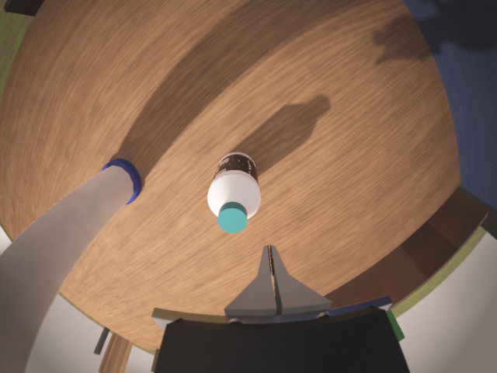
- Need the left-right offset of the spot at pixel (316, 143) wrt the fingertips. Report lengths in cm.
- Right by 10.0 cm
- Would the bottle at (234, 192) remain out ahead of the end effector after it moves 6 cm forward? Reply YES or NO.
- YES
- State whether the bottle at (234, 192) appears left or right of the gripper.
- Left
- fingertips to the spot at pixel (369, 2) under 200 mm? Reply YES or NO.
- NO
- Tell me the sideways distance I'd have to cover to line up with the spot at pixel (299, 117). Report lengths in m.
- Right by 0.067 m
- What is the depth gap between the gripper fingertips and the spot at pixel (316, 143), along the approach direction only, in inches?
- Approx. 8.8 in
